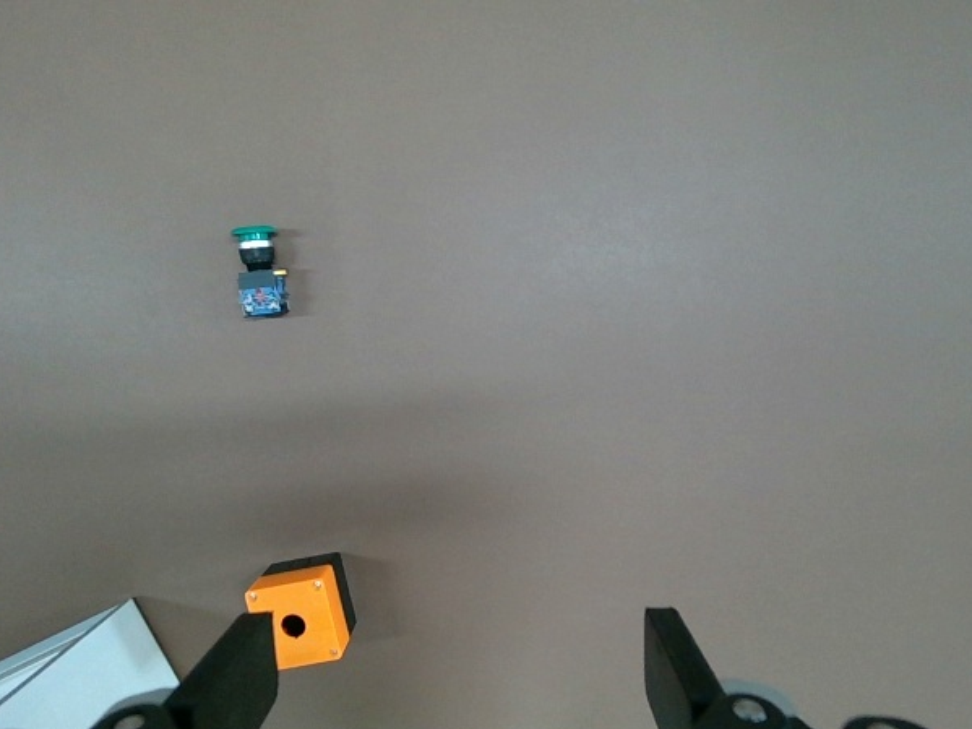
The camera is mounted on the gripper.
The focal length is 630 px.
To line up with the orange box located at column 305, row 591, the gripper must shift left.
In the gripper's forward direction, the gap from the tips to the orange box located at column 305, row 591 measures 0.376 m.
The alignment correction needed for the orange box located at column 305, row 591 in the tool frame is 0.159 m to the left and 0.161 m down.
